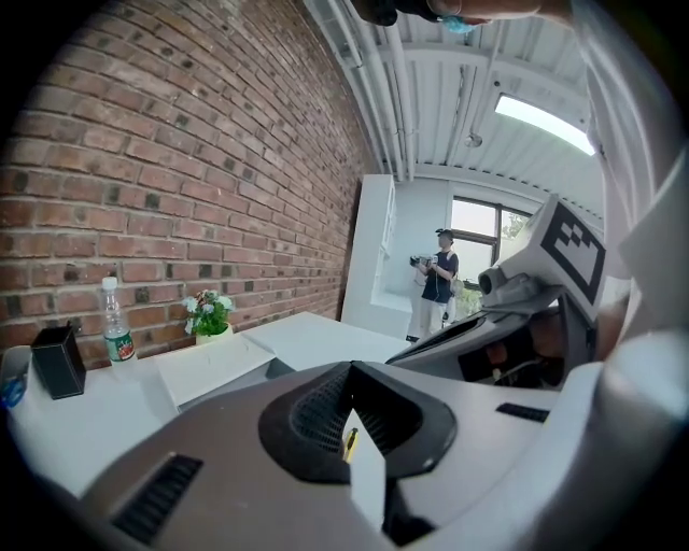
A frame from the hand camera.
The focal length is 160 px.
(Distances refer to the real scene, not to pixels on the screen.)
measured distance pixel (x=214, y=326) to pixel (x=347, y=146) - 1363 mm
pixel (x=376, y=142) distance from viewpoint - 1479 mm
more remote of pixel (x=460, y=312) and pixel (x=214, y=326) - pixel (x=460, y=312)
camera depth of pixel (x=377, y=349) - 591 mm
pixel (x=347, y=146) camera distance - 1011 mm
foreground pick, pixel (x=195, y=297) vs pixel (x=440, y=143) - pixel (x=195, y=297)
